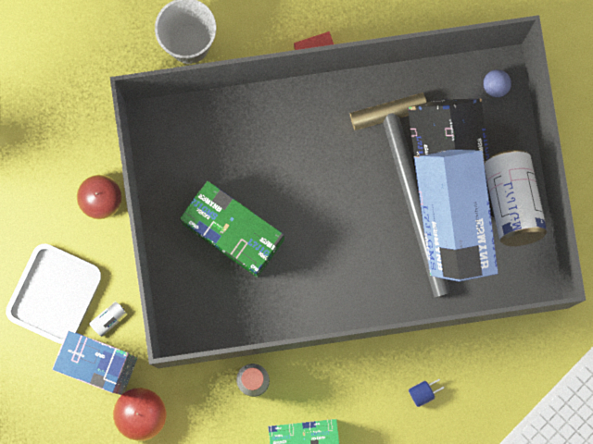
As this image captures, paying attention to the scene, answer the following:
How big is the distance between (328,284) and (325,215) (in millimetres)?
101

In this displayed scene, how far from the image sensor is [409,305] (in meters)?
2.835

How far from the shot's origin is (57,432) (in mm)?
2818

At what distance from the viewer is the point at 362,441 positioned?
9.241ft

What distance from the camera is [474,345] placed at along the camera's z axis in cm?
283.2

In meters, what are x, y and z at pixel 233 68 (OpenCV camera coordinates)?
(-0.089, -0.215, 2.744)

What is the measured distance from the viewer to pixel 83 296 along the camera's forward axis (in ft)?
9.307

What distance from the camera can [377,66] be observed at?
9.431 ft

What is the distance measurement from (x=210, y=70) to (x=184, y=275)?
310mm

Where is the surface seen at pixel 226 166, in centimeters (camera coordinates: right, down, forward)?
(-10.2, -8.2, 285.8)

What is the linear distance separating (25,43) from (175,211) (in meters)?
0.333

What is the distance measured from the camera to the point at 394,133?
2.838 meters

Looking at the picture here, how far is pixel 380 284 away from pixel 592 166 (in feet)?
1.167

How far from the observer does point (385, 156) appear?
9.382 ft
